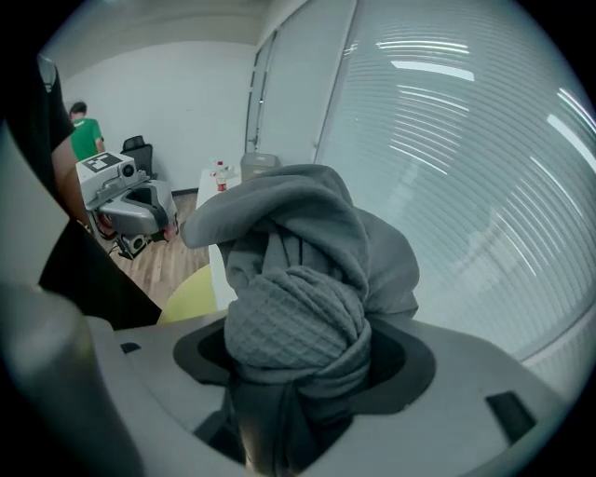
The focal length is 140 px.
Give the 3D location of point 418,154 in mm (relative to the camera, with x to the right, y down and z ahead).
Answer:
(334, -237, 291)

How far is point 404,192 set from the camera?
36.0 cm

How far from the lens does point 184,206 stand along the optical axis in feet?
5.893

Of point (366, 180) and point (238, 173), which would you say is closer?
point (366, 180)

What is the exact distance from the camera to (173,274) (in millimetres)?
1106

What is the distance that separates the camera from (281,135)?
90.3 cm

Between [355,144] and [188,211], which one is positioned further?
[188,211]

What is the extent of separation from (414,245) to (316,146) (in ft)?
1.960

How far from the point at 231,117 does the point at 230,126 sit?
0.123 meters

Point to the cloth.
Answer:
(299, 261)

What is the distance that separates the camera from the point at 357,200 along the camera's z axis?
52.6 centimetres

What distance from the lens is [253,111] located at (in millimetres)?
1316

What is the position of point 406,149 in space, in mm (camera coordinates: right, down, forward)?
(315, -263, 316)

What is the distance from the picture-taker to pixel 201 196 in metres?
0.797

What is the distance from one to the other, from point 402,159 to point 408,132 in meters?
0.085

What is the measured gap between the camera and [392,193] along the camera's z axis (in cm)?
39.5

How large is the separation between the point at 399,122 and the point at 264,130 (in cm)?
123.2

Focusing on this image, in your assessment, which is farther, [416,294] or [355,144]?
[355,144]
